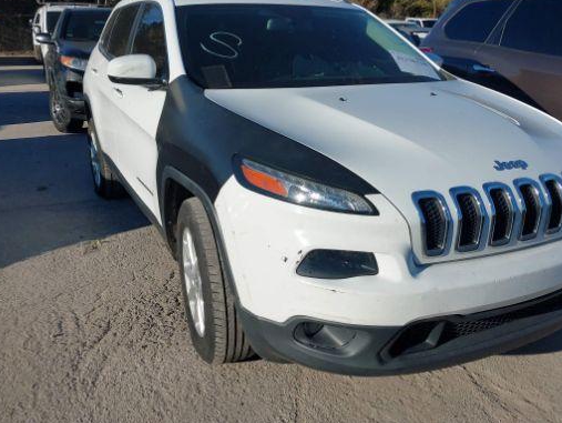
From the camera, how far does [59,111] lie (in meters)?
8.22

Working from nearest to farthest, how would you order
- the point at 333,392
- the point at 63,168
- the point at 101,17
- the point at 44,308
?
the point at 333,392, the point at 44,308, the point at 63,168, the point at 101,17

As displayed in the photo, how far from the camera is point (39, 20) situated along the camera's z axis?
17.0 m

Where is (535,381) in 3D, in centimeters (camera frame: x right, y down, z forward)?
(118, 78, 287)

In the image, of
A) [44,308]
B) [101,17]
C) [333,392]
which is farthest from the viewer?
[101,17]

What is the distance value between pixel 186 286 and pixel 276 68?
51.2 inches

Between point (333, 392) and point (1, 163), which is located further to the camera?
point (1, 163)

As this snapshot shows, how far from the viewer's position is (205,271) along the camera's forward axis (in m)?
2.66

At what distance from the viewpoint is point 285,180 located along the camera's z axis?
2338 mm

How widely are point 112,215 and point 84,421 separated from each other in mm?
2637

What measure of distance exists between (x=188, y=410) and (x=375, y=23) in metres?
2.79

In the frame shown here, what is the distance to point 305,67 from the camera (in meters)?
3.57

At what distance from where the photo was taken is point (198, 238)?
2.70 m

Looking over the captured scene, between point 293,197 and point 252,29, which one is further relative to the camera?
point 252,29

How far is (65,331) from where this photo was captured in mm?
3315

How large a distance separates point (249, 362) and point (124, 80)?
5.31ft

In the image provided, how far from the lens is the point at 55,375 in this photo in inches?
116

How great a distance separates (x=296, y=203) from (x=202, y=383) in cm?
108

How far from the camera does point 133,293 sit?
12.3 ft

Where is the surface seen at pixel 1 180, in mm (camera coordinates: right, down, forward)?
(-2649, -295, 6096)

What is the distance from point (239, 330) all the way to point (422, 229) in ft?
3.00

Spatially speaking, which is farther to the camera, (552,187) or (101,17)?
(101,17)

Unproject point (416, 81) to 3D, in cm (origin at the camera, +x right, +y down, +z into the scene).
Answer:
(80, -76, 368)
